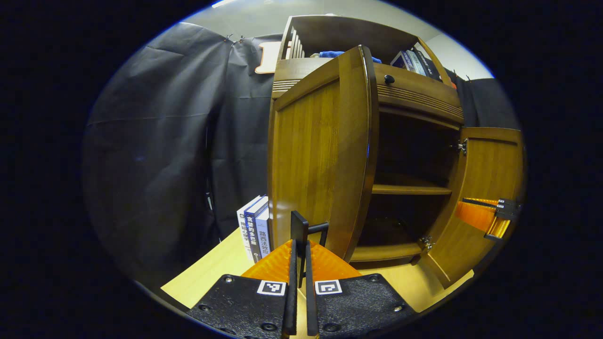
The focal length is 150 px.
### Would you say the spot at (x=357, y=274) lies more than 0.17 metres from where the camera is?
Nope.

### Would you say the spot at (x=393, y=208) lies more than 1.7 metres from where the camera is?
Nope.

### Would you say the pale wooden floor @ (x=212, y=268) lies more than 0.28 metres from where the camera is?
Yep.

